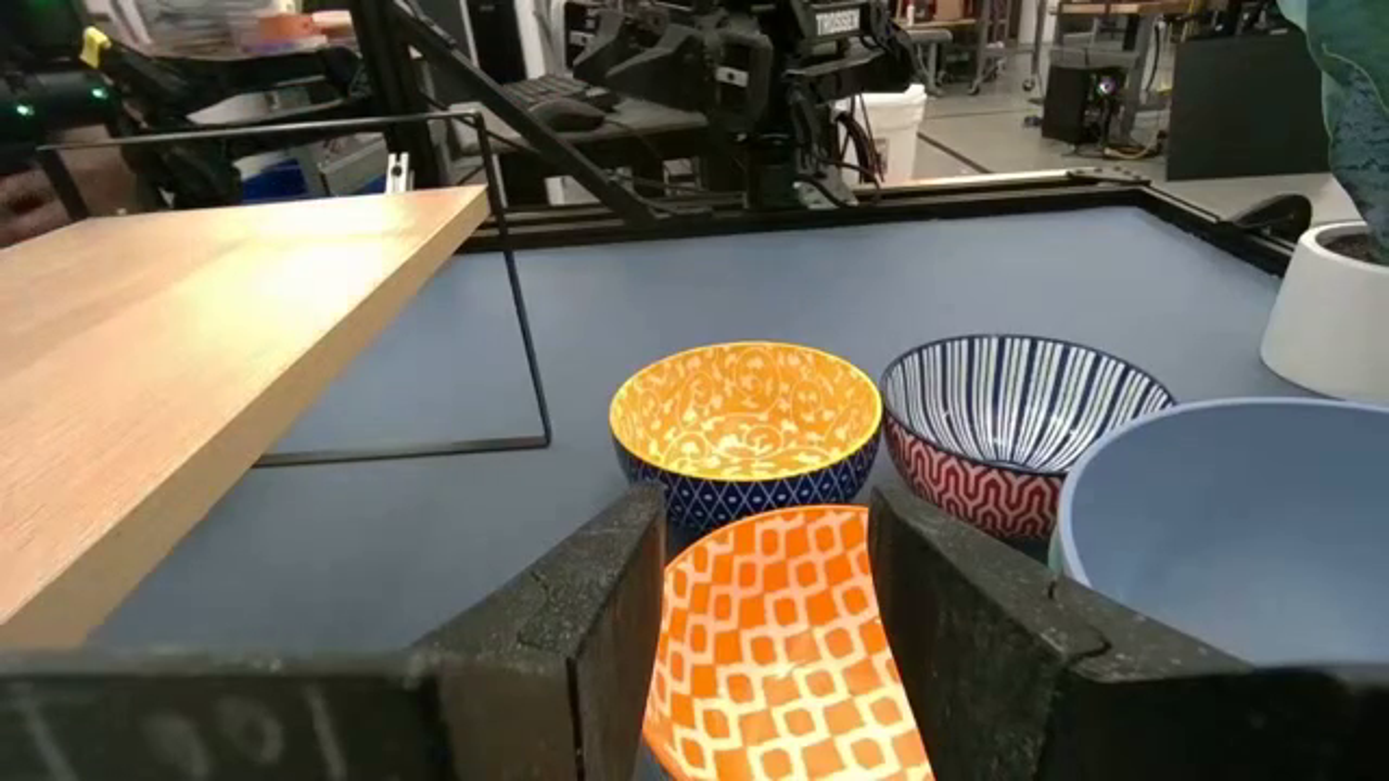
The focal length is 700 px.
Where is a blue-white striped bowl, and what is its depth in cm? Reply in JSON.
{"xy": [1001, 402], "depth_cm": 35.9}
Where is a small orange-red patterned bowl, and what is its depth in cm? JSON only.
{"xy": [817, 669], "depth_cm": 24.2}
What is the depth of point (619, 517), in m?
0.09
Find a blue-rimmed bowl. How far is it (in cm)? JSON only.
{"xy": [745, 421], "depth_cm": 36.8}
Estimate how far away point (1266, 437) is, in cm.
22.5
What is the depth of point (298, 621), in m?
0.30
